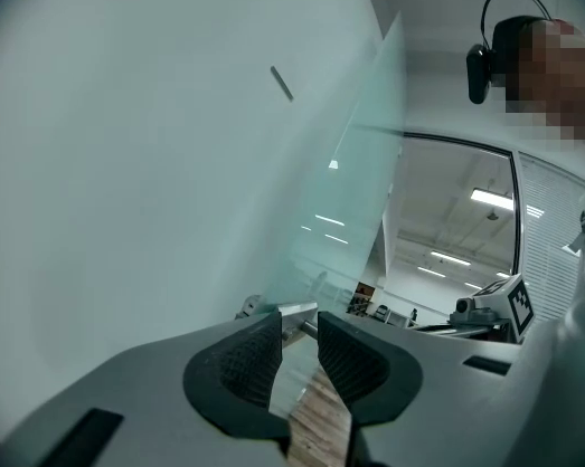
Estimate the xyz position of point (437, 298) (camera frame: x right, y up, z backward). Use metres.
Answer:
(4.550, -2.082, -4.094)

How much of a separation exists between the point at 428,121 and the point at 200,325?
164.8 cm

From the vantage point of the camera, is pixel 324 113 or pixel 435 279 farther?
pixel 435 279

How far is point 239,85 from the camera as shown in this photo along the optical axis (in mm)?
206

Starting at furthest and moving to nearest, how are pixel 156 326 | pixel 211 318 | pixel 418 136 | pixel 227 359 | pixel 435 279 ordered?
1. pixel 435 279
2. pixel 418 136
3. pixel 211 318
4. pixel 156 326
5. pixel 227 359

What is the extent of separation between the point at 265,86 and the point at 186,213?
9.93 inches

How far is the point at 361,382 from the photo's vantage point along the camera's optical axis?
0.192ft

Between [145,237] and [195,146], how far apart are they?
135 millimetres

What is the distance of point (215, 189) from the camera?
24.2cm

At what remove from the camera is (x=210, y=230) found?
0.25m

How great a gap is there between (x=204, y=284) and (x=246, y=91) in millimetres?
327

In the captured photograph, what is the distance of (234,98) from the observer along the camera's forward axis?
0.21 meters

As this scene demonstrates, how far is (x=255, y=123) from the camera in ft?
0.84

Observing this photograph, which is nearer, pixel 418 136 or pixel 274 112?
pixel 274 112

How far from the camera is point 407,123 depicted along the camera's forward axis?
0.96 meters

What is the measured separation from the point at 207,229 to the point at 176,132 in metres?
0.14

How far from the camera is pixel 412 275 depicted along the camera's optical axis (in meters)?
4.83

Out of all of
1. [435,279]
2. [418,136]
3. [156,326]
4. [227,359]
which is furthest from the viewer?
[435,279]

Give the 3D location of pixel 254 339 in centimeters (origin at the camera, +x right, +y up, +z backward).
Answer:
(-1.8, -4.9, -7.1)

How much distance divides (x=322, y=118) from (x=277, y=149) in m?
0.18

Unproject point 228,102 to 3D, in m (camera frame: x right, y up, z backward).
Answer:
(-0.096, 0.195, -0.206)

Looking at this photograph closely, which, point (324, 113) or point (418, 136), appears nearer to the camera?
point (324, 113)

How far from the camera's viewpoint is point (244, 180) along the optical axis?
27.6 centimetres
